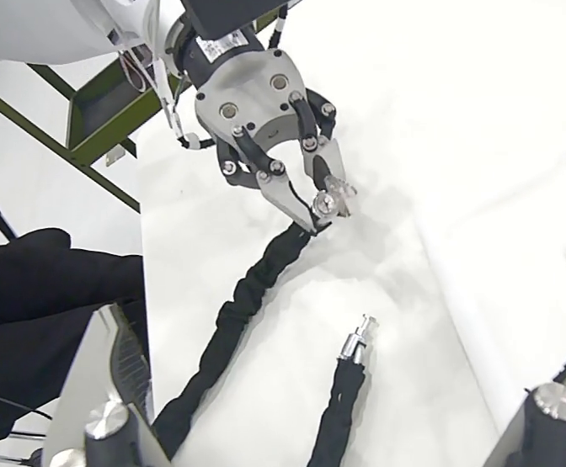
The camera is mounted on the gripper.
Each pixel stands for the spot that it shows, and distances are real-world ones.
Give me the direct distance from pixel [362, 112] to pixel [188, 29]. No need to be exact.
7 inches
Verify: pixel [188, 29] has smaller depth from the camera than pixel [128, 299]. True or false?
true
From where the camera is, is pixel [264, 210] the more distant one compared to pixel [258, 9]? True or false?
true
